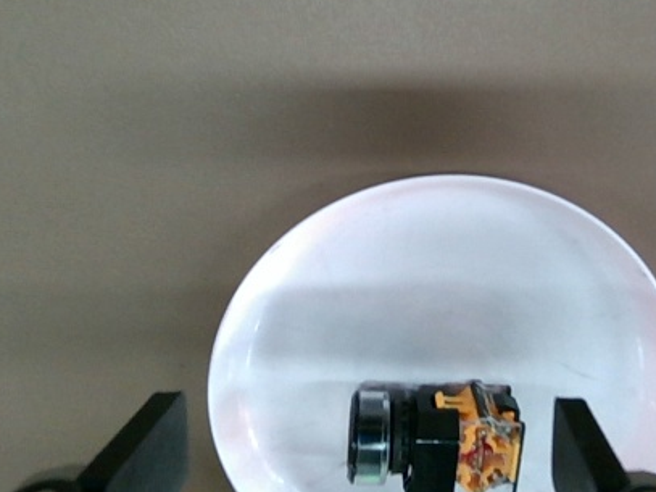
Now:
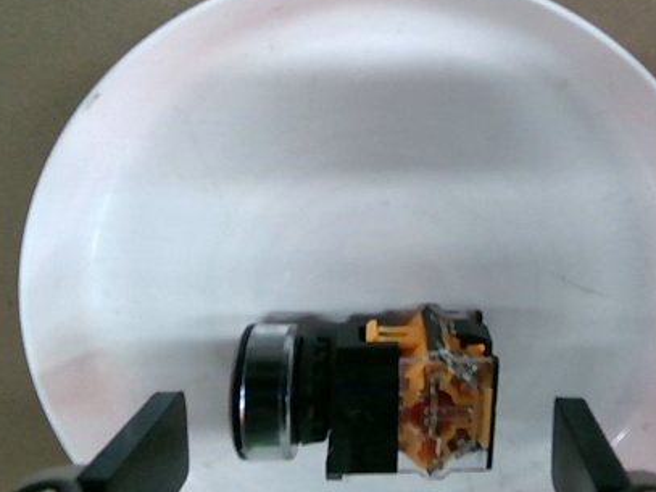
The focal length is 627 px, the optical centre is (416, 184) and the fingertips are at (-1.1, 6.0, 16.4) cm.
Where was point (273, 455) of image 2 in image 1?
[372, 482]
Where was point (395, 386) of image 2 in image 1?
[456, 439]
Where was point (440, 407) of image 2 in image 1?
[484, 453]
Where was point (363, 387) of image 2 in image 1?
[436, 439]
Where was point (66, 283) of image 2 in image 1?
[235, 356]
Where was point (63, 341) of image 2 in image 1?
[229, 395]
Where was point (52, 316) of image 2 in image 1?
[225, 379]
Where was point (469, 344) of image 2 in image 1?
[504, 411]
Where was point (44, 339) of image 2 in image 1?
[219, 394]
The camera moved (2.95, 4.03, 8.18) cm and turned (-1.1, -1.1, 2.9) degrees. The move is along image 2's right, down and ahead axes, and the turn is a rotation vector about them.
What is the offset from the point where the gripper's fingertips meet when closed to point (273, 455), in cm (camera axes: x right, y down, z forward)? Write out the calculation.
Match in image 1: (372, 482)
Lens distortion: small
Corrected for the turn = (372, 482) rotated by (1.1, 1.1, -2.9) degrees = (399, 469)
Disparity in x = 399 - 273 = 126 px
Pixels from centre = 399 - 416 = -17 px
Depth = (focal length · move right - pixels from centre · move ahead) / disparity = (627 · 2.95 - (-17) · 8.18) / 126 = (1849.65 - (-139.06)) / 126 = 1988.71 / 126 = 15.8 cm
Right of the camera = (x - centre x) · depth / focal length = (273 - 416) · 15.8 / 627 = -3.6 cm
Down from the camera = (y - centre y) · depth / focal length = (455 - 184) · 15.8 / 627 = 6.8 cm
Offset = (right, down, depth) - fingertips = (-3.6, 6.8, 15.8) - (-1.1, 6.0, 16.4) = (-2.5, 0.8, -0.6) cm
Is that point where the fingertips would close? maybe
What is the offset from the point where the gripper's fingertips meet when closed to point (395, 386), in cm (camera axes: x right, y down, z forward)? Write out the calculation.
Match in image 1: (456, 439)
Lens distortion: small
Corrected for the turn = (456, 439) rotated by (1.1, 1.1, -2.9) degrees = (480, 423)
Disparity in x = 480 - 395 = 85 px
Pixels from centre = 480 - 416 = 64 px
Depth = (focal length · move right - pixels from centre · move ahead) / disparity = (627 · 2.95 - 64 · 8.18) / 85 = (1849.65 - 523.52) / 85 = 1326.13 / 85 = 15.6 cm
Right of the camera = (x - centre x) · depth / focal length = (395 - 416) · 15.6 / 627 = -0.5 cm
Down from the camera = (y - centre y) · depth / focal length = (386 - 184) · 15.6 / 627 = 5.0 cm
Offset = (right, down, depth) - fingertips = (-0.5, 5.0, 15.6) - (-1.1, 6.0, 16.4) = (0.6, -1.0, -0.8) cm
Is that point where the fingertips would close? maybe
